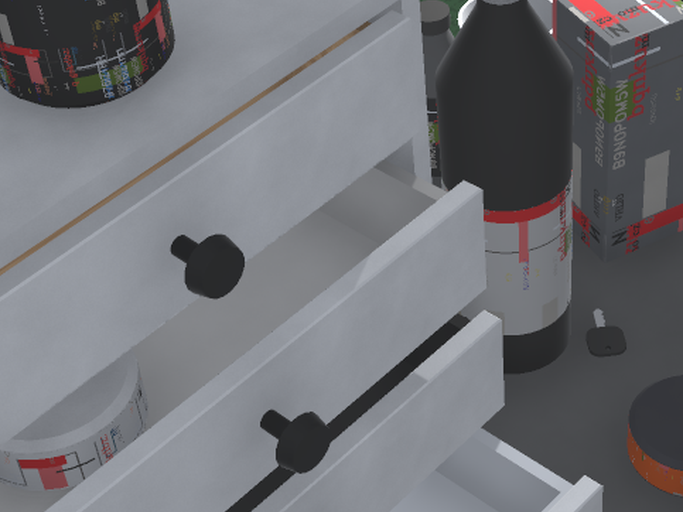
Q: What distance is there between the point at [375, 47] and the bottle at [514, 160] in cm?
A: 28.5 cm.
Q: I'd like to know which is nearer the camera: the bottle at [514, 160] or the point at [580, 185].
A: The bottle at [514, 160].
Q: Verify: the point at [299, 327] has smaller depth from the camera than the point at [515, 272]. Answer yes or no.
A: Yes.
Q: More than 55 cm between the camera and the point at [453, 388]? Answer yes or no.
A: Yes.
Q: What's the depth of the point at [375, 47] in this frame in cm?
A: 68.9 cm.
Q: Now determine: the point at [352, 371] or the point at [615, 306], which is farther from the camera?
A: The point at [615, 306].
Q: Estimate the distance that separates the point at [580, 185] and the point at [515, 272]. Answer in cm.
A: 16.0 cm.
